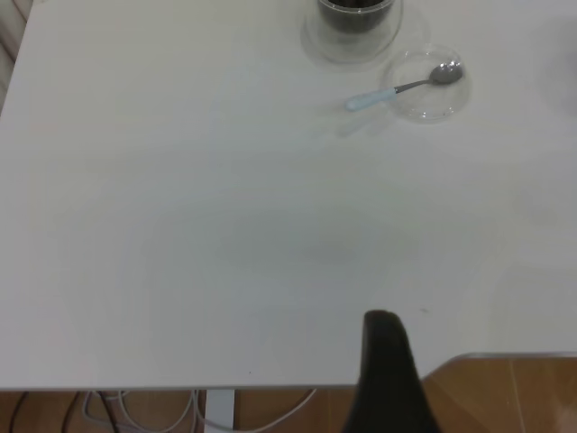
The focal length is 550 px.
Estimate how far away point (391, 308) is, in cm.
48.0
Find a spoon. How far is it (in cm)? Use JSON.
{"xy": [445, 74], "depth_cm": 57.8}
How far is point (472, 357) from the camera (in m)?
0.461
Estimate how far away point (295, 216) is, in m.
0.521
